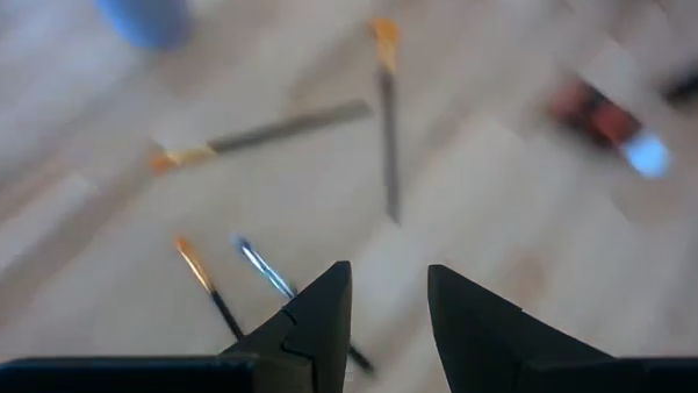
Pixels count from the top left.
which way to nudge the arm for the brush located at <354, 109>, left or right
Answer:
Left.
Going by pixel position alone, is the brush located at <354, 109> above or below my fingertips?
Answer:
Above.
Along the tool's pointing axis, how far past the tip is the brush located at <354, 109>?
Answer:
About 22.3 centimetres.
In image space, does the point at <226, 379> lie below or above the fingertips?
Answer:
Below.
